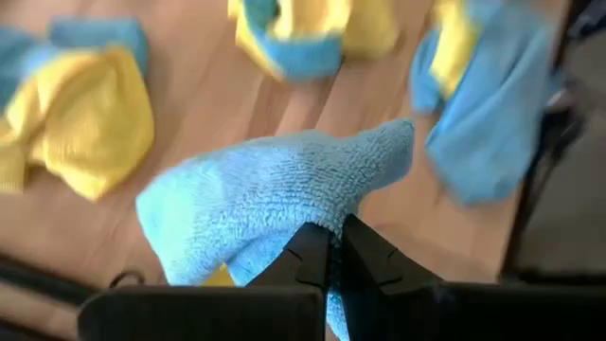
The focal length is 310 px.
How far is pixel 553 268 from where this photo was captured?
433mm

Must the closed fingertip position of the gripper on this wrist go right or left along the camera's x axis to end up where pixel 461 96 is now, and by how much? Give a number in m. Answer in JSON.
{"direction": "right", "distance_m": 0.189}

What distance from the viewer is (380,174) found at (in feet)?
0.374

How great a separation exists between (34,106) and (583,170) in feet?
2.200

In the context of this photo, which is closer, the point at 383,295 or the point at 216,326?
the point at 216,326

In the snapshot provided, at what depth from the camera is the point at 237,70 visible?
15.44 inches

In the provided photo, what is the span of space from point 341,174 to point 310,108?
311 millimetres

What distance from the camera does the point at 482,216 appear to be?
436 millimetres

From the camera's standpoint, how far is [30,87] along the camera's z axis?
284mm

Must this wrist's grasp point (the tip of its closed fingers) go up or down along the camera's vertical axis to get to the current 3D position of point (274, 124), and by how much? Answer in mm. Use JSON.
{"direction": "up", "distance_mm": 81}

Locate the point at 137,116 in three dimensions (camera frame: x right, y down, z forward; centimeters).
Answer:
(-18.5, -6.4, 33.7)

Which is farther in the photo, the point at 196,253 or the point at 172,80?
the point at 172,80

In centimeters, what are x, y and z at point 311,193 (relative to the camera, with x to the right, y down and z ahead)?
(0.2, 0.7, 10.1)

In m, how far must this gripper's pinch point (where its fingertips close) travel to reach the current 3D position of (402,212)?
0.327

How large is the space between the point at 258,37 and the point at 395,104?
0.682ft

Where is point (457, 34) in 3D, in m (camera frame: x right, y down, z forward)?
(0.201, -0.183, 0.400)

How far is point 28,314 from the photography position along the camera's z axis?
30.5 centimetres

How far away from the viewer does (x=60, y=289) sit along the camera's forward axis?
0.316 meters

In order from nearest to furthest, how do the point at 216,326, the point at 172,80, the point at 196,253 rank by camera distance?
the point at 216,326 → the point at 196,253 → the point at 172,80

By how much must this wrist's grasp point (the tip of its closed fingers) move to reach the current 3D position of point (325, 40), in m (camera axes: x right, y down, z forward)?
(0.012, -0.169, 0.235)

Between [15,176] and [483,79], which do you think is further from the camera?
[483,79]

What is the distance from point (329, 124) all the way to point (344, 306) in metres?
0.337

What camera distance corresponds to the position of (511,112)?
389 millimetres

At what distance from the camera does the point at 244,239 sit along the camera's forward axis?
0.112 metres

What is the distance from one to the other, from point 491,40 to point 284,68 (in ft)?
0.862

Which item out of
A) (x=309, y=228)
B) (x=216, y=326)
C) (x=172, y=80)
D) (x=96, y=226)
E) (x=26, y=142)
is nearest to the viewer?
(x=216, y=326)

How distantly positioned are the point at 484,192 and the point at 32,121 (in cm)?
51.0
